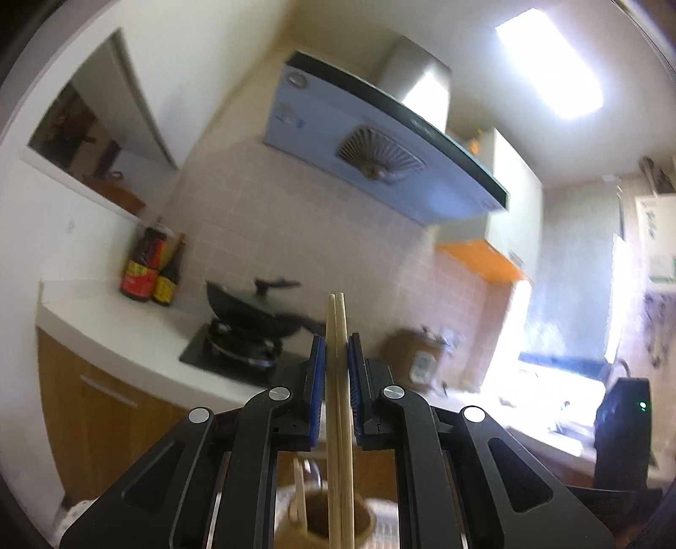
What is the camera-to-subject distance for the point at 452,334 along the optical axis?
1364mm

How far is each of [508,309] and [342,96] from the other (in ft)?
4.55

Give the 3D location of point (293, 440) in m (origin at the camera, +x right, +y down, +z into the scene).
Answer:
(-0.013, 0.049, 0.068)

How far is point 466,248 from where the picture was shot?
1.15 m

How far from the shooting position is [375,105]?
2.005 feet

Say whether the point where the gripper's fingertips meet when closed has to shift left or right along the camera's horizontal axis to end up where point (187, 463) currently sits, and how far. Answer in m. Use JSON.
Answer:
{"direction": "left", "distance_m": 0.037}

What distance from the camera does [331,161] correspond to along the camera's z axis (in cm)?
103.1

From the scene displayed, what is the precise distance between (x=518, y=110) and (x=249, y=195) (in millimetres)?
1491

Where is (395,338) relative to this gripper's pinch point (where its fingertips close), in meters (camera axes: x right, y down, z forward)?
(0.252, 0.221, 0.965)

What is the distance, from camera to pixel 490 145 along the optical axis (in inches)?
42.57

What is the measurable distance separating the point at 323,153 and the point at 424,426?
1093 millimetres

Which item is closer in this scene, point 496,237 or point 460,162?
point 460,162

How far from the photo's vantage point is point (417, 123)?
656 mm

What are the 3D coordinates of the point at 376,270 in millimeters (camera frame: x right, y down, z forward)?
(180, -42, 1183)

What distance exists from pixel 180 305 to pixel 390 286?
92.4cm

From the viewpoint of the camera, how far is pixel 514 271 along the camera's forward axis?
3.752 feet

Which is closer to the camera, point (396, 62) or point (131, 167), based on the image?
point (131, 167)

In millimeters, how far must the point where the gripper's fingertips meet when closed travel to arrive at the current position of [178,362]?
464

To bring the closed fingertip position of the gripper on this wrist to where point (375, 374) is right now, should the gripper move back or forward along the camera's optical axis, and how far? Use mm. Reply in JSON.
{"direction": "back", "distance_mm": 39}

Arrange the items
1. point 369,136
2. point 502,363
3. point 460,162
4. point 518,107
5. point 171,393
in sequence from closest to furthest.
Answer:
point 171,393 < point 460,162 < point 369,136 < point 518,107 < point 502,363

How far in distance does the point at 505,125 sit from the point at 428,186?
33.83 inches

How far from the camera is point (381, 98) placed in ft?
2.00

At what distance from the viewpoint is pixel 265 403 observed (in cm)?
7.4

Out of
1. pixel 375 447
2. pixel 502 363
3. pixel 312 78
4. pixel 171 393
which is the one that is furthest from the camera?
pixel 502 363

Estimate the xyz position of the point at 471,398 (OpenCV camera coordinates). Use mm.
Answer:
(703, 617, 1131)

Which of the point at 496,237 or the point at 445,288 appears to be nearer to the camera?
the point at 496,237

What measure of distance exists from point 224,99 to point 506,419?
1.85 metres
